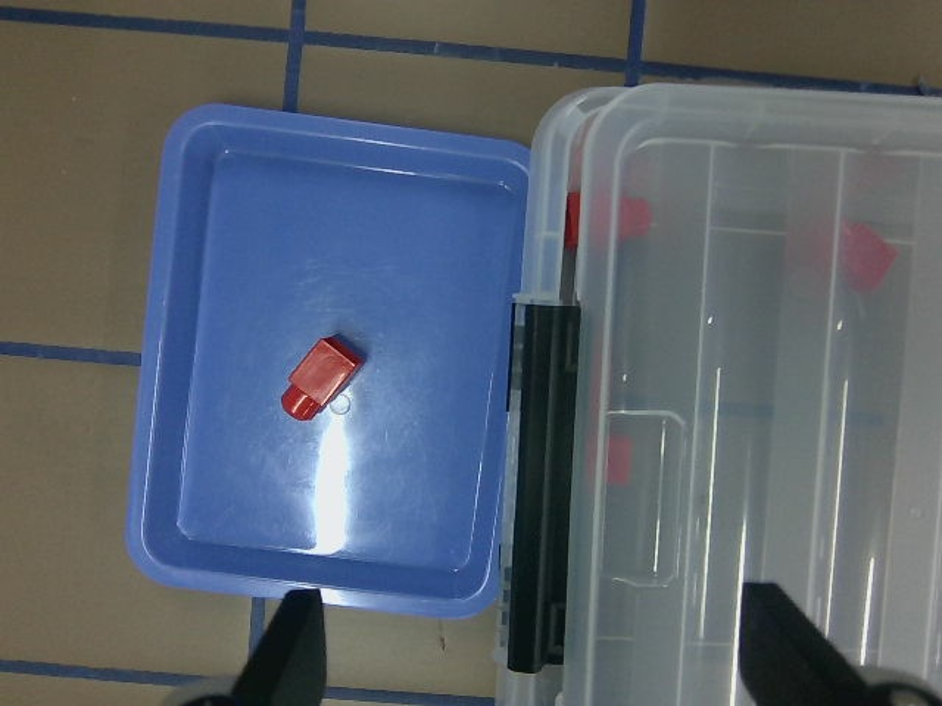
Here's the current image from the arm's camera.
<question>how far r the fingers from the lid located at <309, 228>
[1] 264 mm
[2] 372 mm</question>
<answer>[2] 372 mm</answer>
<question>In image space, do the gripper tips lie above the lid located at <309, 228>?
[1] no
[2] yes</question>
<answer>[1] no</answer>
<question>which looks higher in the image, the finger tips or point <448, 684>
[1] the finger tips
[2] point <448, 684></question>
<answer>[1] the finger tips</answer>
